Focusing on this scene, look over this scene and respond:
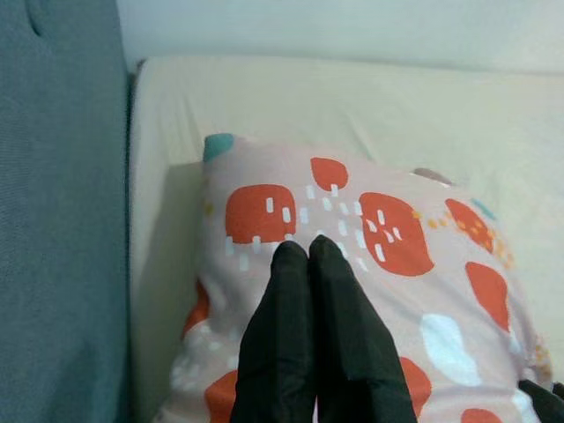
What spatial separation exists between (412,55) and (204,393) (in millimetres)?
834

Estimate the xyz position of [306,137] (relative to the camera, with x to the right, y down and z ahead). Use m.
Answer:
(0.036, -0.116, 0.570)

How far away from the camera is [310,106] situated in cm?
62.7

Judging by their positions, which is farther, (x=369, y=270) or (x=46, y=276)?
(x=369, y=270)

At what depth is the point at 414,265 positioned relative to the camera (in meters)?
0.31

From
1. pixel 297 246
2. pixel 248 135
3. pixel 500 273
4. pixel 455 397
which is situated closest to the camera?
pixel 297 246

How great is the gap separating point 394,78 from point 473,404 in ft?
2.17

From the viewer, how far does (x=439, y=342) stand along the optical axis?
271mm

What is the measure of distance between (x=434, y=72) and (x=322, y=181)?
1.970ft

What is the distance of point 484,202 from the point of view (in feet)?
1.81

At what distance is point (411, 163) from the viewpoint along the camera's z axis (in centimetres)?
57.9

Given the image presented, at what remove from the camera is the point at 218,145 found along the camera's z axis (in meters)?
0.42

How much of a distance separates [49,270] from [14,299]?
0.04 meters

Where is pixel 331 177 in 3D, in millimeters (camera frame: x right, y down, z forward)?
(49, -33, 362)

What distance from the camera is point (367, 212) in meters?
0.34

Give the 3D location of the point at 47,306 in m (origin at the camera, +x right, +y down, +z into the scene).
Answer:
(-0.142, 0.058, 0.215)

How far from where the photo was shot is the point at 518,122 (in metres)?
0.75

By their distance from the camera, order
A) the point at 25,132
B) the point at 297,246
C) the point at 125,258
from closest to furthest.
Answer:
the point at 297,246, the point at 25,132, the point at 125,258

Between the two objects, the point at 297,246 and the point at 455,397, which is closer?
the point at 297,246

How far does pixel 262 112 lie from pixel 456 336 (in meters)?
0.44

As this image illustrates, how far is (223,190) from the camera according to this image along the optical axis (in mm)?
360

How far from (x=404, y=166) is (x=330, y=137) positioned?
125 mm

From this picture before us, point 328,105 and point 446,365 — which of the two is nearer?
point 446,365
